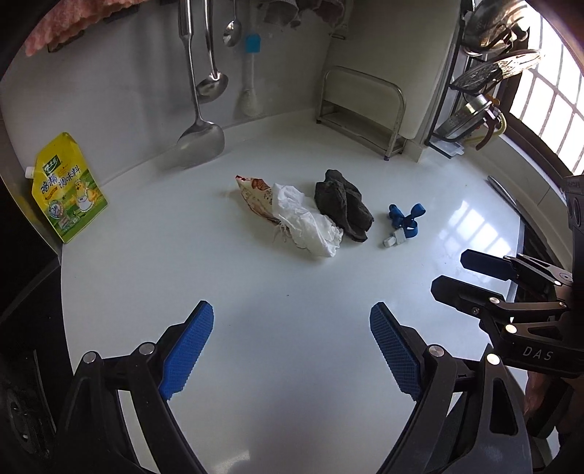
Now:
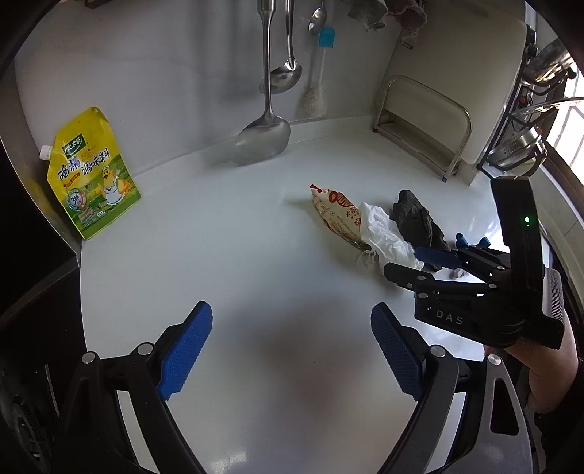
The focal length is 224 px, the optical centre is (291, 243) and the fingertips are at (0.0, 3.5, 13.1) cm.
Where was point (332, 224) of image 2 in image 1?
[254, 207]
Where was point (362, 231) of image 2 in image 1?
[274, 208]
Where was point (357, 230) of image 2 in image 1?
[270, 209]
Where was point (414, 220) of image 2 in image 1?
[328, 193]
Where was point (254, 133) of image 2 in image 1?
[191, 138]
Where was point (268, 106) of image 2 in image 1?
[198, 114]
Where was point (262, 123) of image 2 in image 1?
[196, 129]
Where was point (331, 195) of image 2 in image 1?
[253, 182]
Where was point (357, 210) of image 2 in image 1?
[271, 191]
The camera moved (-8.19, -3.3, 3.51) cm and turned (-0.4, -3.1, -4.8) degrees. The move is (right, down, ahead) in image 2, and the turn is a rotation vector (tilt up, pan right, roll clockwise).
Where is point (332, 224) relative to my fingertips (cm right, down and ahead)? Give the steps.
Match in image 1: (254, 207)
Lens distortion: small
Without the rotation = (254, 207) rotated by (0.4, 3.1, 4.8) degrees = (269, 203)
Parallax in x = 269 - 332 = -63 px
Pixels from centre = 269 - 291 = -22 px
Depth = (focal length * move right - pixels from centre * move ahead) / parallax = (224 * (-8.19) - (-22) * 3.51) / (-63) = (-1834.56 - (-77.22)) / (-63) = -1757.34 / (-63) = 27.9 cm
Right of the camera = (x - centre x) * depth / focal length = (332 - 291) * 27.9 / 224 = 5.1 cm
Down from the camera = (y - centre y) * depth / focal length = (224 - 243) * 27.9 / 224 = -2.4 cm
From the fingertips = (right, down, depth) - fingertips = (5.1, -2.4, 27.9) - (0.0, 3.5, 13.1) = (5.1, -5.9, 14.8) cm
If I closed now, would that point be between the fingertips? no
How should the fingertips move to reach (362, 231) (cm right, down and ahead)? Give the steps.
Match in image 1: (274, 208)
Lens distortion: small
Without the rotation = (274, 208) rotated by (0.4, 3.1, 4.8) degrees = (289, 206)
Parallax in x = 289 - 362 = -73 px
Pixels from centre = 289 - 291 = -2 px
Depth = (focal length * move right - pixels from centre * move ahead) / parallax = (224 * (-8.19) - (-2) * 3.51) / (-73) = (-1834.56 - (-7.02)) / (-73) = -1827.54 / (-73) = 25.0 cm
Right of the camera: about 8.1 cm
Down from the camera: about -1.4 cm
From the fingertips = (right, down, depth) - fingertips = (8.1, -1.4, 25.0) - (0.0, 3.5, 13.1) = (8.1, -4.9, 11.9) cm
If I closed now, would that point be between the fingertips? no
